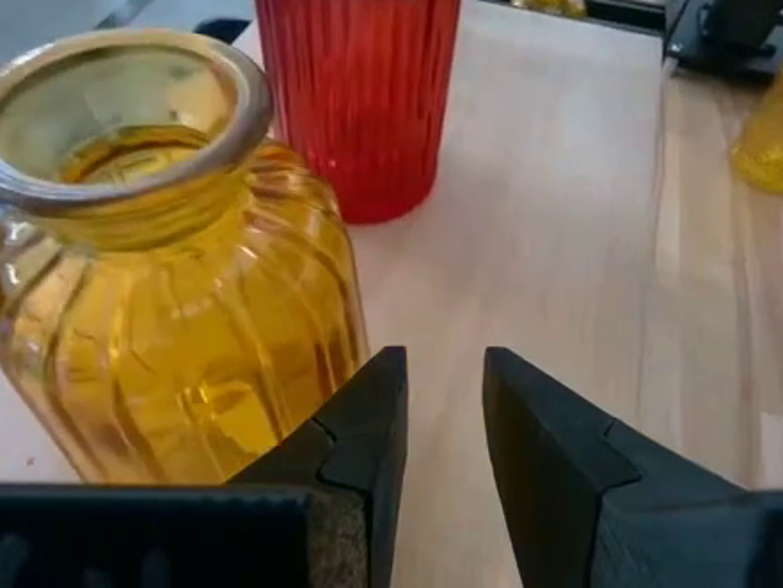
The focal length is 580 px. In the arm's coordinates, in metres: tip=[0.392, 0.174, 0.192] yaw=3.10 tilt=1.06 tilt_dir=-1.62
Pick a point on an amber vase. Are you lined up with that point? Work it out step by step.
Amber vase: at (167, 295)
Going straight down, the gripper lands at: (437, 479)
Gap right in the image ≈ -0.038 m
Gap up in the image ≈ -0.014 m, ignoring height (the point only appears above the landing spot because of the viewpoint)
Image right, in the arm's axes = (cos(yaw), sin(yaw)) = (cos(3.10), sin(3.10)) = (-0.999, 0.042)
Image up, in the arm's axes = (-sin(yaw), cos(yaw)) = (-0.042, -0.999)
Move = gap right * image right + gap up * image up = -0.038 * (-0.999, 0.042) + (-0.014) * (-0.042, -0.999) = (0.039, 0.012) m
Goal = tip + move = (0.392, 0.174) + (0.039, 0.012) = (0.431, 0.186) m
Distance to move = sqrt(0.039^2 + 0.012^2) = 0.041 m
Lined up (within 0.02 m)? 0.041 >= 0.02, so no
